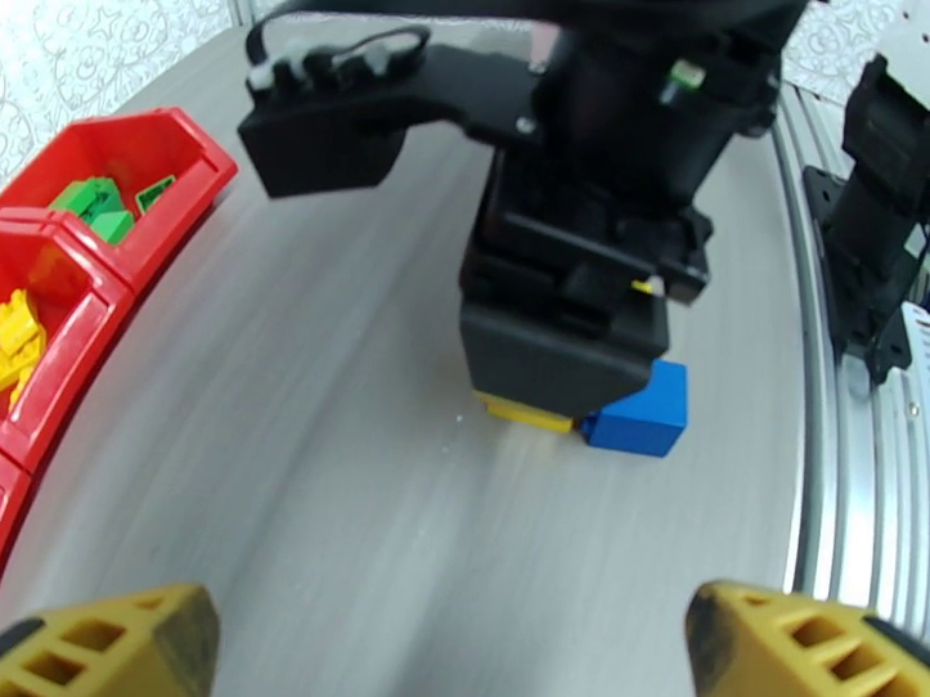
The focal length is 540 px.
Does the green lego near (166, 180) fail to be farther from the lens than the blue lego near (646, 422)?
No.

If this photo were flipped horizontally, left to right, would the green lego near (166, 180) be on the left or right side of the blue lego near (646, 422)?
Right.

Suppose the picture were reflected as in a mirror. Where would the blue lego near (646, 422) sit relative to the gripper, left or right?
Left.

If someone wrongly assumed the blue lego near (646, 422) and the green lego near (166, 180) were equally far from the camera, would they underestimate or overestimate how big the blue lego near (646, 422) is compared with the green lego near (166, 180)?
Overestimate.

If the robot shifts sideways to the camera's right, does it go toward or away from the green lego near (166, 180)?
Away from.

